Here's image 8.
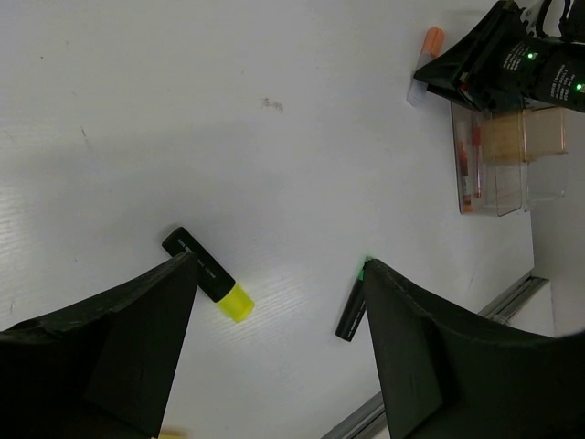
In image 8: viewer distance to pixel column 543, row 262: 76.6 centimetres
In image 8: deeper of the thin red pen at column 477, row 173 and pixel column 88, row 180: the thin red pen at column 477, row 173
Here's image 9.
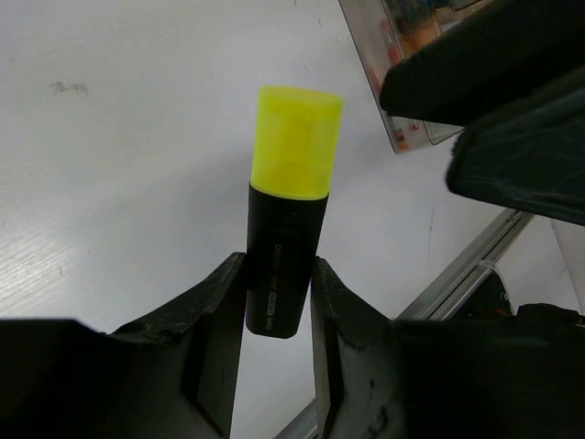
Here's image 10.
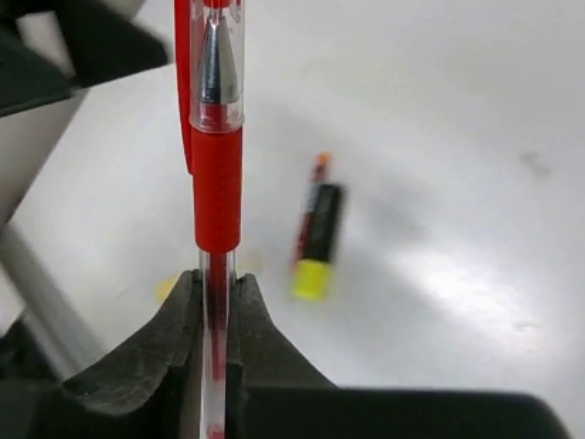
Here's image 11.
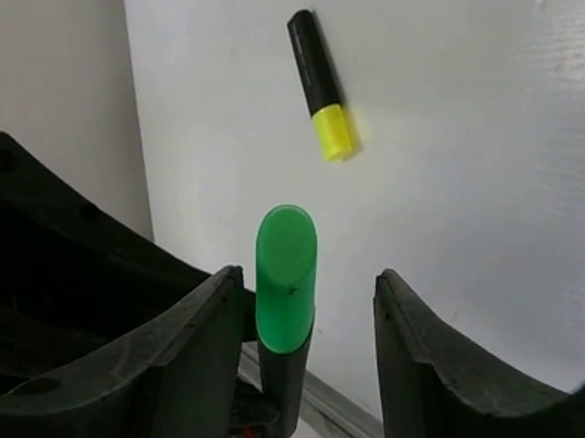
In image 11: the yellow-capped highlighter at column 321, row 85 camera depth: 38.9 centimetres
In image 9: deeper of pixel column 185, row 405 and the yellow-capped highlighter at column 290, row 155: the yellow-capped highlighter at column 290, row 155
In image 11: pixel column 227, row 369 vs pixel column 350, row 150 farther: pixel column 350, row 150
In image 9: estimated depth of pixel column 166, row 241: 32.9 centimetres
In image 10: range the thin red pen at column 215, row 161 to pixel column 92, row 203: 60.8 centimetres
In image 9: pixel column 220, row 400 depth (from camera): 8.9 centimetres
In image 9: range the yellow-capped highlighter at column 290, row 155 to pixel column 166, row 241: 24.9 centimetres
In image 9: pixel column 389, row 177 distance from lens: 47.3 centimetres
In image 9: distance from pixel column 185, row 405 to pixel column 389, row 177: 44.2 centimetres
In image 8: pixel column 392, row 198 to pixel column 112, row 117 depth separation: 19.3 centimetres
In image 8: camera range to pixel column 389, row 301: 10.6 centimetres
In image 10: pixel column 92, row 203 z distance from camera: 67.6 centimetres
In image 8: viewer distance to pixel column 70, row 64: 26.5 centimetres
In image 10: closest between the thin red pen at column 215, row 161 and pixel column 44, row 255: the thin red pen at column 215, row 161
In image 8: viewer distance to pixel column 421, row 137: 50.4 centimetres
